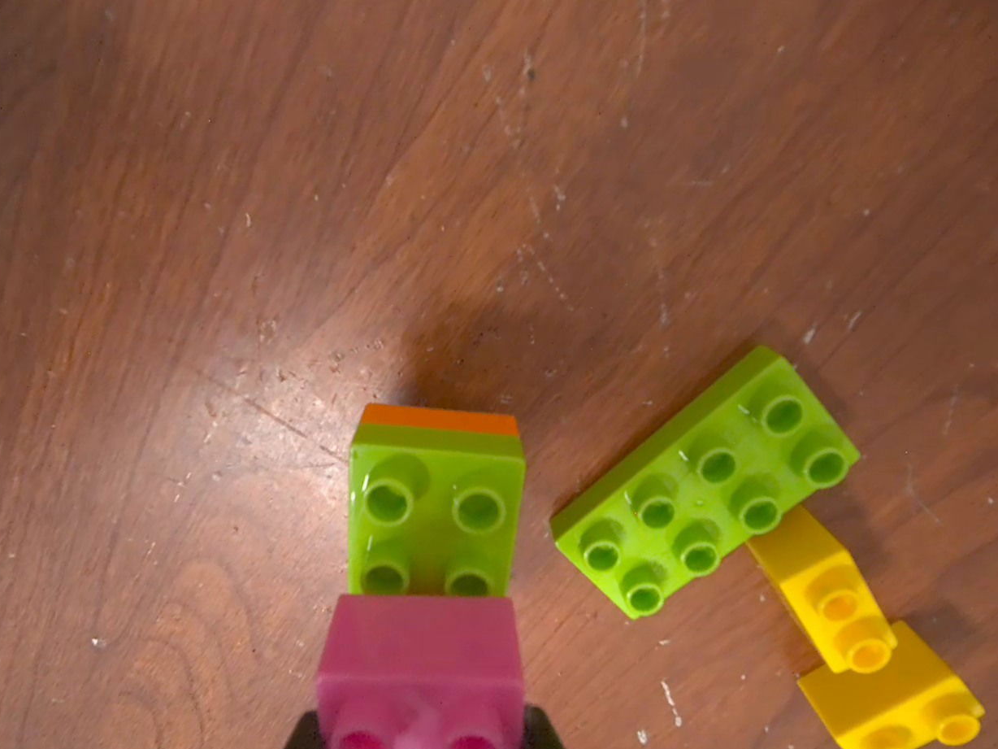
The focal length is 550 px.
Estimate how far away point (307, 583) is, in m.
0.157
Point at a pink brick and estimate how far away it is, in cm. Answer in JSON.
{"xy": [418, 672], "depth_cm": 8.0}
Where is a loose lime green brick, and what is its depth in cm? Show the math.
Location: (702, 482)
Endpoints: (656, 432), (743, 544)
Span in pixels = √((743 − 656)² + (544 − 432)²) = 142 px
Real span ≈ 3.4 cm
Distance from the camera = focal length × real span / span in pixels = 550 × 3.4 / 142 = 13.2 cm
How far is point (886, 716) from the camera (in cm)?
13.9
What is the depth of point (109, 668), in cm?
17.5
